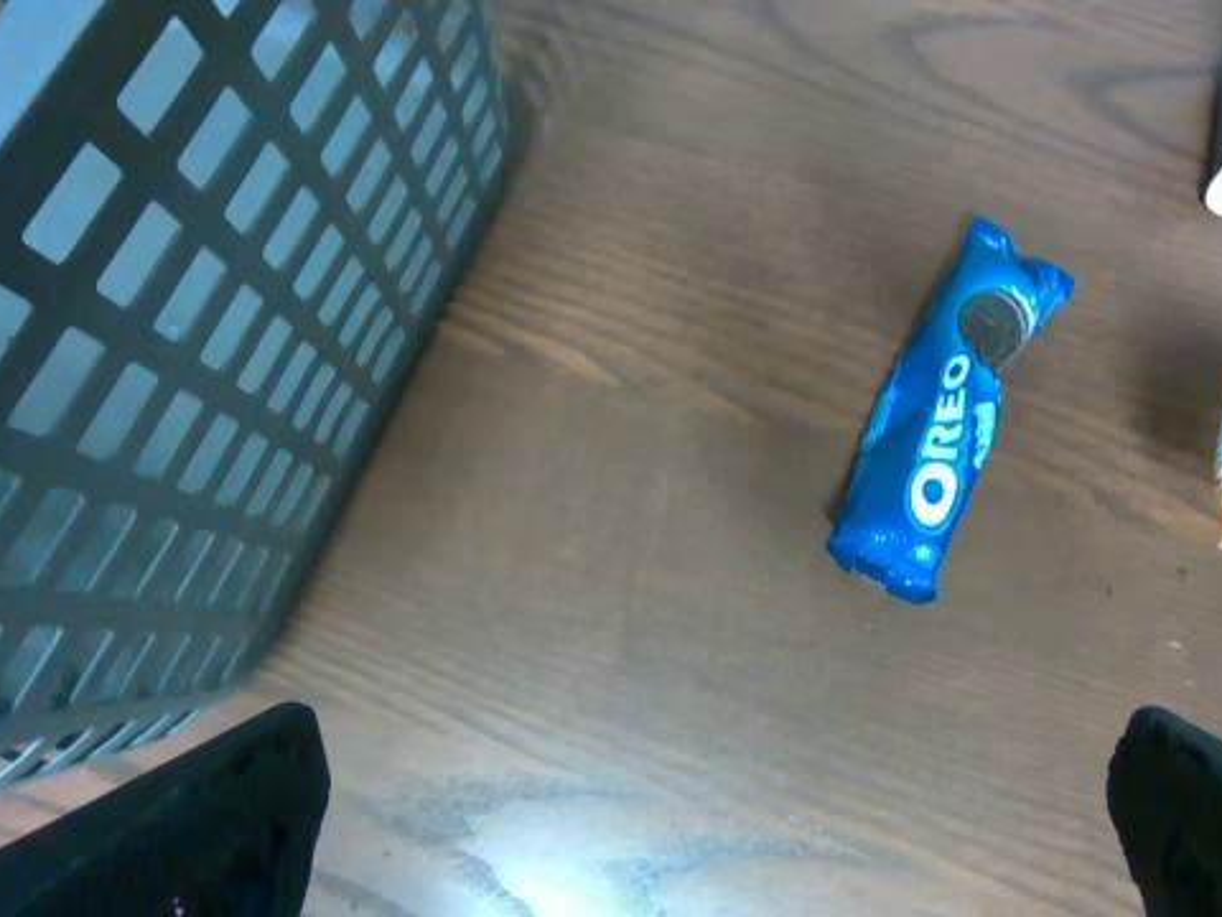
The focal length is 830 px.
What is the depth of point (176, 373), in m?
0.236
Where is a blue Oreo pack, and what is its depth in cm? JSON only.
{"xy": [925, 444], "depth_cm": 38.4}
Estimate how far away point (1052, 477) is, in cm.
41.1
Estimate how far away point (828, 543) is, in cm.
38.7
